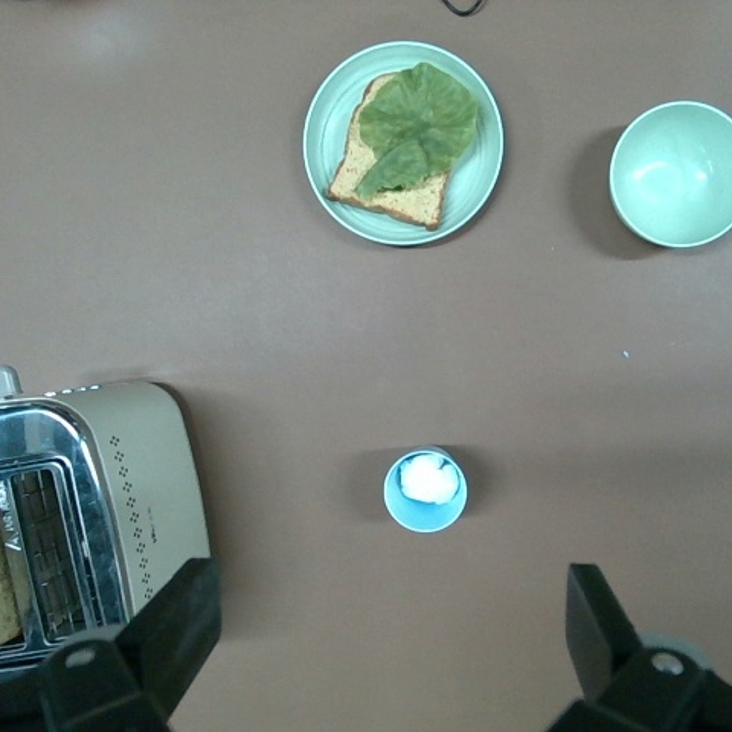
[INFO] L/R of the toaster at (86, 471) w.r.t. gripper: left
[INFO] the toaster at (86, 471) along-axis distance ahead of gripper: 29 cm
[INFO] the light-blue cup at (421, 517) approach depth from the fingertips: 40 cm
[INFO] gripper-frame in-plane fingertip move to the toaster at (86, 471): left: 26 cm / down: 4 cm
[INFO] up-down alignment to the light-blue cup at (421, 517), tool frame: down: 11 cm
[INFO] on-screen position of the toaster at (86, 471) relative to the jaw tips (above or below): above
